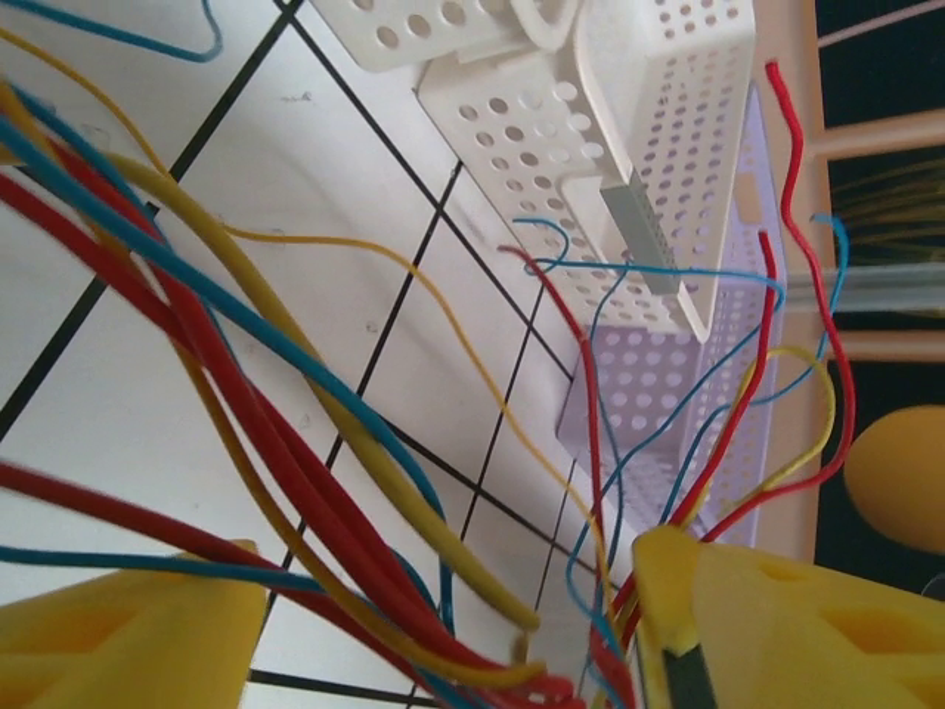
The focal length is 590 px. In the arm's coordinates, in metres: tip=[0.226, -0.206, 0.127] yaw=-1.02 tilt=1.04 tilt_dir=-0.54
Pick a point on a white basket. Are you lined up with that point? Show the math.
White basket: pixel (386, 33)
Going straight down, the gripper lands at: (117, 472)
Error right in the image ≈ 0.081 m
Error up in the image ≈ 0.144 m
Image right, in the arm's axes = (cos(yaw), sin(yaw)) = (cos(-1.02), sin(-1.02)) = (0.523, -0.852)
Image up, in the arm's axes = (-sin(yaw), cos(yaw)) = (0.852, 0.523)
Move = error right × image right + error up × image up = 0.081 × (0.523, -0.852) + 0.144 × (0.852, 0.523) = (0.165, 0.006) m
Goal = tip + move = (0.226, -0.206) + (0.165, 0.006) = (0.391, -0.200) m
Length of the move = √(0.165² + 0.006²) = 0.165 m
Lined up (within 0.02 m)? 0.165 ≥ 0.02, so no
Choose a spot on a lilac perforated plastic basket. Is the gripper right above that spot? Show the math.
Lilac perforated plastic basket: pixel (647, 370)
Going straight down, the gripper lands at: (117, 472)
Error right in the image ≈ 0.278 m
Error up in the image ≈ 0.013 m
Image right, in the arm's axes = (cos(yaw), sin(yaw)) = (cos(-1.02), sin(-1.02)) = (0.523, -0.852)
Image up, in the arm's axes = (-sin(yaw), cos(yaw)) = (0.852, 0.523)
Move = error right × image right + error up × image up = 0.278 × (0.523, -0.852) + 0.013 × (0.852, 0.523) = (0.156, -0.230) m
Goal = tip + move = (0.226, -0.206) + (0.156, -0.230) = (0.382, -0.436) m
Length of the move = √(0.156² + (-0.230)²) = 0.278 m
Lined up (within 0.02 m)? 0.278 ≥ 0.02, so no
